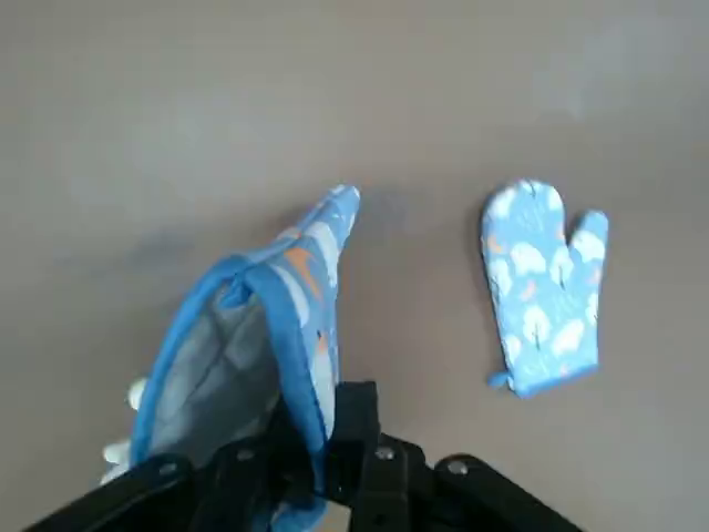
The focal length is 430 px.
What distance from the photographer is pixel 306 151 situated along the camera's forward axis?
1.400ft

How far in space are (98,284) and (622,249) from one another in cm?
60.9

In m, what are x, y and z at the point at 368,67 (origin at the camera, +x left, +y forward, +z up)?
(-0.010, 0.426, 0.204)

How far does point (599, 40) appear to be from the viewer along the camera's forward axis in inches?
19.14

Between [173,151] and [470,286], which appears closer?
[173,151]

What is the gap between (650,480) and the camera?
656mm

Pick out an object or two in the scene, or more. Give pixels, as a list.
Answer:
- oven mitt (257, 338)

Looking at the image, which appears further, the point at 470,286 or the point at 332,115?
the point at 470,286

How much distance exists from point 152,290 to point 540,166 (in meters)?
0.444

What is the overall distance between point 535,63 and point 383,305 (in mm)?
317

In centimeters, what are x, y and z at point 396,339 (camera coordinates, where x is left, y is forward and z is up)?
(-4.4, 49.4, -7.9)

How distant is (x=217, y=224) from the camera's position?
418 millimetres

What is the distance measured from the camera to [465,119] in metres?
0.463

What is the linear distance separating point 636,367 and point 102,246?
26.89 inches

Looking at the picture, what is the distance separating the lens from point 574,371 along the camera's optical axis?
552mm

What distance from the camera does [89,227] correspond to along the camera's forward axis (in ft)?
1.279

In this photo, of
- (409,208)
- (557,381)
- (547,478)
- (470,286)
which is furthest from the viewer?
(547,478)

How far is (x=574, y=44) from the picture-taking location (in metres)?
0.479
